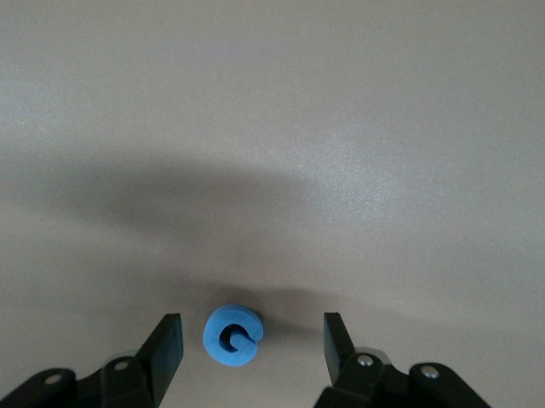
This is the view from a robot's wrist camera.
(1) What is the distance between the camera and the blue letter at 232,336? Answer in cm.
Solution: 17.7
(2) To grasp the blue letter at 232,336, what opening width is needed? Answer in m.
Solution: 0.030
